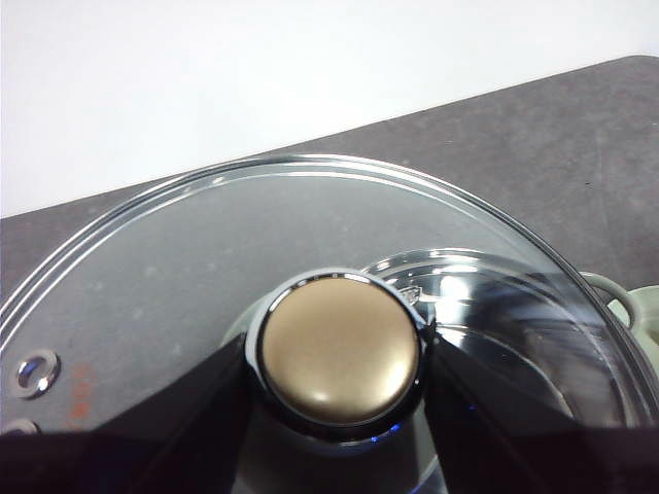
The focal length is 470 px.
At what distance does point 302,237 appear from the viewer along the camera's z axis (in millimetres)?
182

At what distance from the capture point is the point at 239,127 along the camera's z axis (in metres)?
0.76

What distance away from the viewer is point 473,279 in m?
0.17

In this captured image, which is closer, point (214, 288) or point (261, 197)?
point (214, 288)

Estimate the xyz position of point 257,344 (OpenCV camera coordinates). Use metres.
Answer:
(-0.018, 0.022, 0.108)

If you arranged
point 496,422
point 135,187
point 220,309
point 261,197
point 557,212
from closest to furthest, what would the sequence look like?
point 496,422, point 220,309, point 261,197, point 557,212, point 135,187

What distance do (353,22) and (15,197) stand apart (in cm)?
57.7

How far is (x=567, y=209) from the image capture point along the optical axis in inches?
24.64

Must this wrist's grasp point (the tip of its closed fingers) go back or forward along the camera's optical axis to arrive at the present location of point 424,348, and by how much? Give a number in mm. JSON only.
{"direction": "back", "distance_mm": 18}

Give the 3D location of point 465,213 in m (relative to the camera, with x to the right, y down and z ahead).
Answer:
(0.052, -0.014, 0.188)

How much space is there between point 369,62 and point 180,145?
1.089 ft

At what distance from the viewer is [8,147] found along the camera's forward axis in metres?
0.66

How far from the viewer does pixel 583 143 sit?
72.7 cm

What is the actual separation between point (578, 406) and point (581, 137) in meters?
0.70

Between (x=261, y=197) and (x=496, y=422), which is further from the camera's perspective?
(x=261, y=197)

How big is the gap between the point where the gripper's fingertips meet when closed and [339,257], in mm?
49

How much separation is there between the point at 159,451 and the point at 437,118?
0.82 m

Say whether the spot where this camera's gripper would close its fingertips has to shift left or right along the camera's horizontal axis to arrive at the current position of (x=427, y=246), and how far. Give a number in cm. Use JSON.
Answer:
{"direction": "right", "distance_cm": 3.5}

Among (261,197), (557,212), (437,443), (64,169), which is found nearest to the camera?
(437,443)

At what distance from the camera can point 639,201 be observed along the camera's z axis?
24.53 inches

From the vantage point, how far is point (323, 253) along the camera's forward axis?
0.18 m

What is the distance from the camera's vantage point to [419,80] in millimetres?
813

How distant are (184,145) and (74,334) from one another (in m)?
0.64

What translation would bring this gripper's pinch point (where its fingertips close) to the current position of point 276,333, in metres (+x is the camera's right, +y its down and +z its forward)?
(-0.014, -0.007, -0.027)

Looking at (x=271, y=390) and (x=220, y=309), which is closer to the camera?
(x=271, y=390)

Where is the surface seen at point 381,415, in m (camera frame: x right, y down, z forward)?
(0.009, 0.035, 0.096)

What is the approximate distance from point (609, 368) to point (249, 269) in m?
0.13
